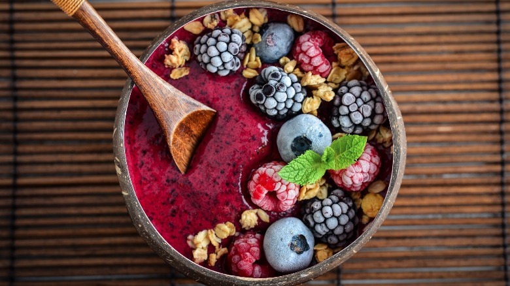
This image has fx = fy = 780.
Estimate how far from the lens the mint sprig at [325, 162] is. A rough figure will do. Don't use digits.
twelve inches
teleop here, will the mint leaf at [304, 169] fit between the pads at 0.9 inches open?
yes
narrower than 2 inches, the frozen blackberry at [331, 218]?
yes
